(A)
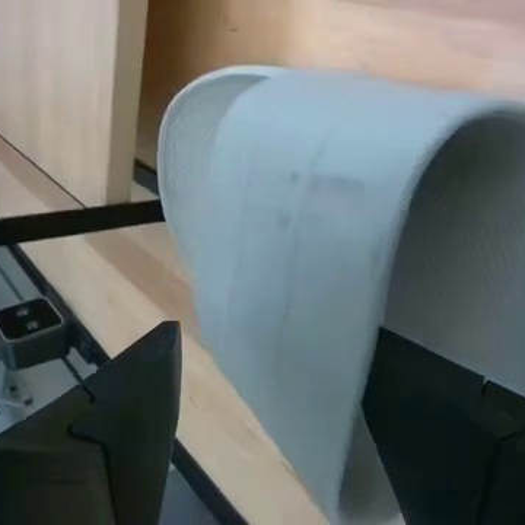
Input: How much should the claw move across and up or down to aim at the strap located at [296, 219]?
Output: 0.002 m right; 0.029 m up
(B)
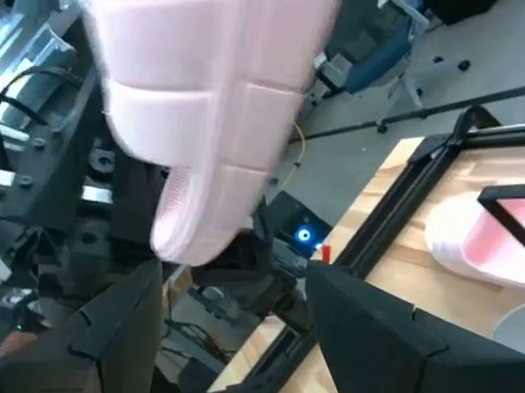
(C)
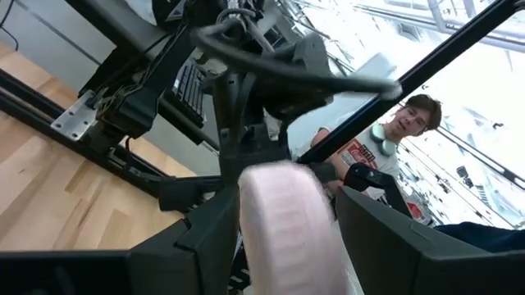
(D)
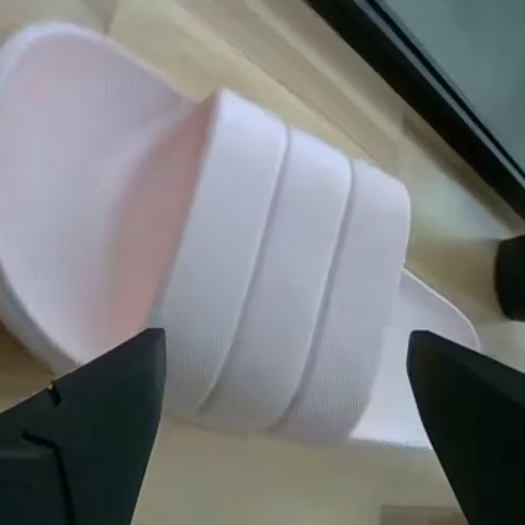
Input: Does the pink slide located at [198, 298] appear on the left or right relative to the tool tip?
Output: left
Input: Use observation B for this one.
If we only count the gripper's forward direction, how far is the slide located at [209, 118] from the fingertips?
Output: 0.013 m
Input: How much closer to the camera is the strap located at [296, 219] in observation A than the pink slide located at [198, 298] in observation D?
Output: 0.025 m
